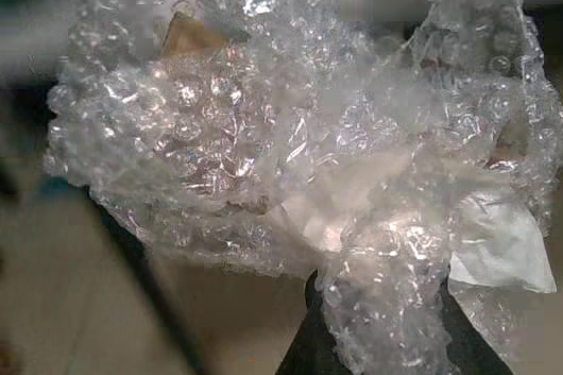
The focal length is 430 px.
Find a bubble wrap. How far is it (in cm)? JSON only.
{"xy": [351, 152], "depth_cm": 8.3}
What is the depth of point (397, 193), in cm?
8.0
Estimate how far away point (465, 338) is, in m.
0.067
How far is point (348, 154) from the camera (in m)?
0.083
